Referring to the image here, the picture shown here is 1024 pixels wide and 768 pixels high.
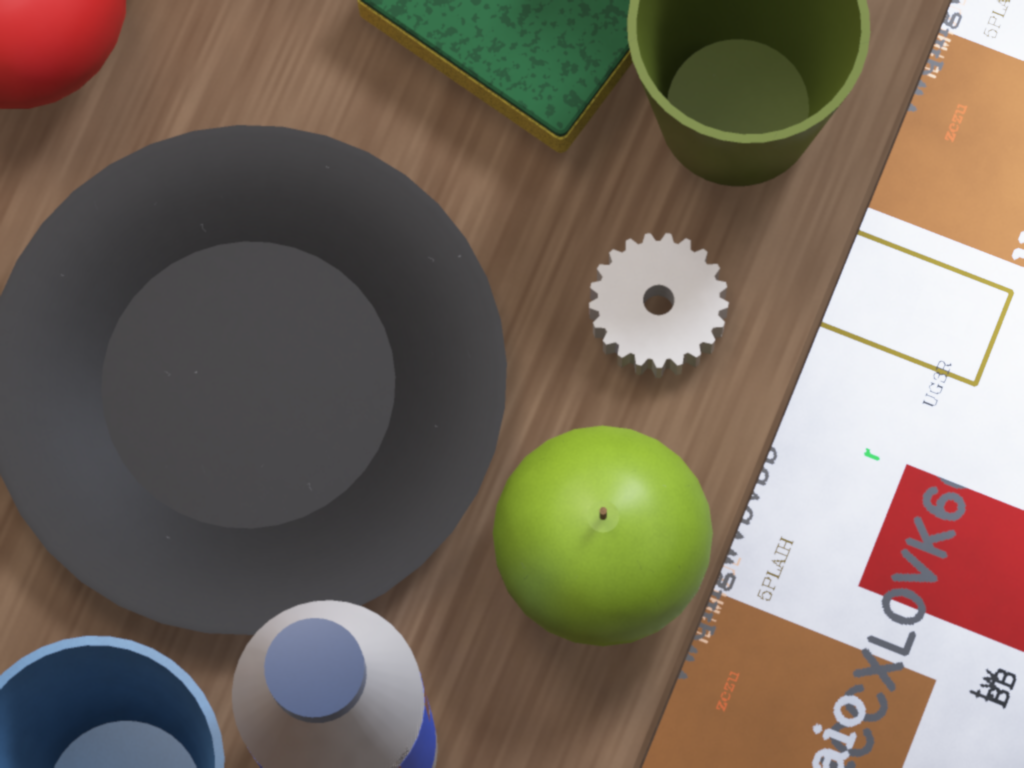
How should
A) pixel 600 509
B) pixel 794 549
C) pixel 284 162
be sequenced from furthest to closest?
pixel 794 549 → pixel 284 162 → pixel 600 509

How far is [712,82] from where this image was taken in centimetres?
135.4

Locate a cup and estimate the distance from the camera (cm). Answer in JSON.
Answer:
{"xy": [746, 78], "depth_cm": 135.4}

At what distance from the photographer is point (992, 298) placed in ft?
6.935

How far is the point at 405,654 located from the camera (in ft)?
3.867

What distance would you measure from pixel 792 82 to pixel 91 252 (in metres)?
0.258

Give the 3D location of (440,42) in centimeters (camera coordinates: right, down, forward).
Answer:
(-2.5, -12.1, 133.5)

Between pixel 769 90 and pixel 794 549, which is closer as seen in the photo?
pixel 769 90

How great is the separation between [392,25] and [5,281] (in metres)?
0.166

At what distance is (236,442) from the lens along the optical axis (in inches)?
52.27

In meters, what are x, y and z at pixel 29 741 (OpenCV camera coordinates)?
(-0.163, 0.120, 1.270)

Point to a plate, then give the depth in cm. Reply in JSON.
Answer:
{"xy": [247, 377], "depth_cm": 133.3}

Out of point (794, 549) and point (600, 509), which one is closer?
point (600, 509)

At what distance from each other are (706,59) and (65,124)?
232 millimetres

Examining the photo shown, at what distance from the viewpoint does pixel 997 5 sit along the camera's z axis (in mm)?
2152

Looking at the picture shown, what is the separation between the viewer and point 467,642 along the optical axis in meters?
1.314

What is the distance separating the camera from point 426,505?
131.2 cm

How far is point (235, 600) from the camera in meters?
1.305
